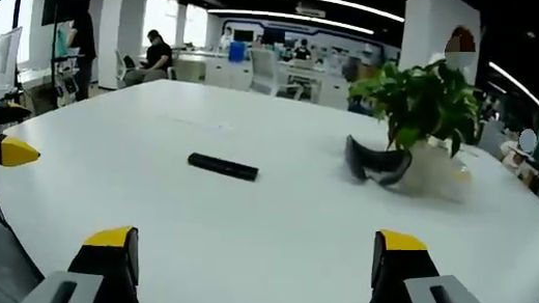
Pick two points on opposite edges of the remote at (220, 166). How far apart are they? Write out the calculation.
Physical size: about 14.9 cm
Edge pixels: (187, 158), (256, 175)
Apparent size = sqrt((256 - 187)^2 + (175 - 158)^2) = 71 px
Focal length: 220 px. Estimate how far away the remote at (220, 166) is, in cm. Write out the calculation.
Distance = focal length * physical size / apparent size = 220 * 14.9 / 71 = 46.2 cm
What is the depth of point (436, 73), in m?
0.368
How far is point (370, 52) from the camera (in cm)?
496.6
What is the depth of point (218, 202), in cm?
34.2
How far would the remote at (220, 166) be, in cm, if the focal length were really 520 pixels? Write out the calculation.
Distance = focal length * physical size / apparent size = 520 * 14.9 / 71 = 109.1 cm
